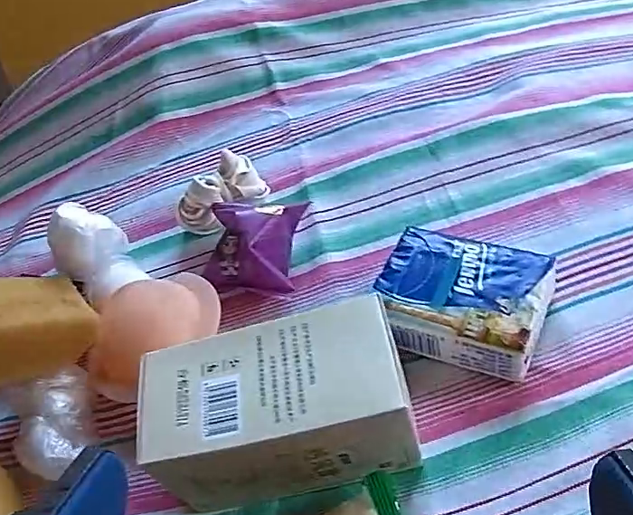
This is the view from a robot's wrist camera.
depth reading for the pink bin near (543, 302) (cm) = Not found.
blue carton position in the image = (466, 301)
the surface at (177, 224) or the surface at (237, 309) farther away = surface at (177, 224)
camera range to the surface at (615, 223) (cm) = 26.1
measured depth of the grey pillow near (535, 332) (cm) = Not in frame.
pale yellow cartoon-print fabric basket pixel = Not in the image.
